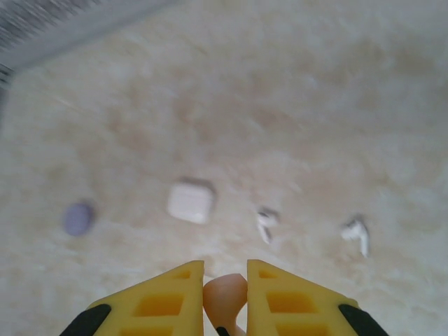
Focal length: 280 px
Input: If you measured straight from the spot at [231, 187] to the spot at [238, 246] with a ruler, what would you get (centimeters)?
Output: 7.1 cm
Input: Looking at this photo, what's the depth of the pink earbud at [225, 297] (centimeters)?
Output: 9.0 cm
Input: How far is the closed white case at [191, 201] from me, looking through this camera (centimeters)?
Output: 33.0 cm
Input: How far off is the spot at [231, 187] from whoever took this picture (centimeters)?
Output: 33.6 cm
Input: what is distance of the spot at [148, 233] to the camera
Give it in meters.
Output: 0.368 m
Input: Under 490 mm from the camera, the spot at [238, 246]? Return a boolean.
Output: true
